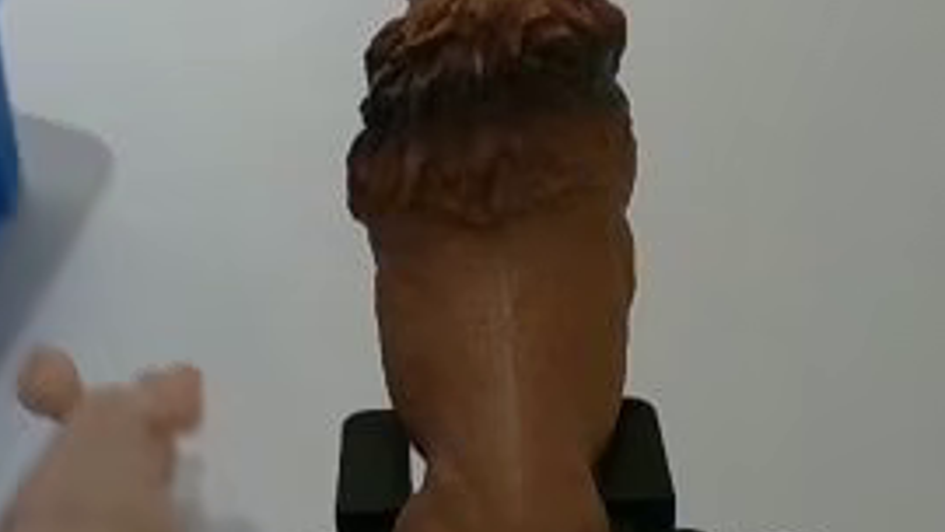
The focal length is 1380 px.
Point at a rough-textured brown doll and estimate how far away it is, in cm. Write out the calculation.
Position in the image: (491, 162)
Opposite edges: (376, 308), (628, 308)
Size in pixels = 628 - 376 = 252 px
Actual size: about 2.9 cm
Distance = focal length * actual size / size in pixels = 1380 * 2.9 / 252 = 15.9 cm
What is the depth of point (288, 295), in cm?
30.0
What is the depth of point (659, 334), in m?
0.299
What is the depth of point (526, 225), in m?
0.159
